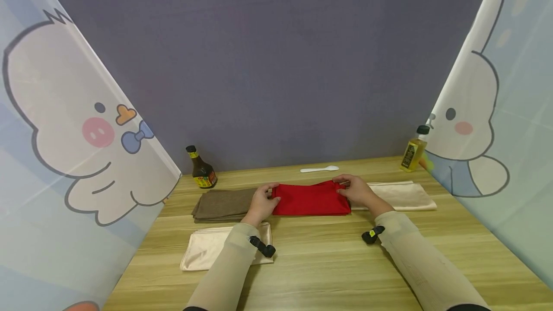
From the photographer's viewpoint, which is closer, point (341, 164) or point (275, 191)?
point (275, 191)

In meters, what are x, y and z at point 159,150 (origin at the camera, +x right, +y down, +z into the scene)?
(-0.444, -0.020, 0.731)

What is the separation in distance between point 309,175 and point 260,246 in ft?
1.141

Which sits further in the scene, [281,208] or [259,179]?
[259,179]

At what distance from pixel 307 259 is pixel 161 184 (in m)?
0.591

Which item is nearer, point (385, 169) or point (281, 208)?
point (281, 208)

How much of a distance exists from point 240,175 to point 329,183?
0.370 meters

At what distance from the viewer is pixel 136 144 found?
2.054ft

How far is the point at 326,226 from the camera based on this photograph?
57.8 centimetres

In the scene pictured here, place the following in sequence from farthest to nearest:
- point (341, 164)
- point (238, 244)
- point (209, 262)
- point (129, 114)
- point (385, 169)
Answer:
1. point (341, 164)
2. point (385, 169)
3. point (129, 114)
4. point (209, 262)
5. point (238, 244)

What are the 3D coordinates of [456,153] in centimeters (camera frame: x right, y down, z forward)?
(55.2, -0.7, 60.4)

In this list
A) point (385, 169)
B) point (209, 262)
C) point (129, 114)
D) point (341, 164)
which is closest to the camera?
point (209, 262)

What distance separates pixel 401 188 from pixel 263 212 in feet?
1.540

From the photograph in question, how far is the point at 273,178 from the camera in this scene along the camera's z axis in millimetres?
760

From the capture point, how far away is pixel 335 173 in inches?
29.52

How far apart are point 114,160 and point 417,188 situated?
0.940 m

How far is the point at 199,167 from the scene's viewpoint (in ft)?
2.398

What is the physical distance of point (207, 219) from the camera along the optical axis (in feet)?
2.084

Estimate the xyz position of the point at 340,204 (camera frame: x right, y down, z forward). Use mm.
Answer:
(198, 172, 619)

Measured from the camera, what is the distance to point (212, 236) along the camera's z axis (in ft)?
1.936

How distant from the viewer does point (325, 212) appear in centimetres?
61.5

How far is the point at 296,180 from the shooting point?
704mm

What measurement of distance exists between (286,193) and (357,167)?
13.21 inches
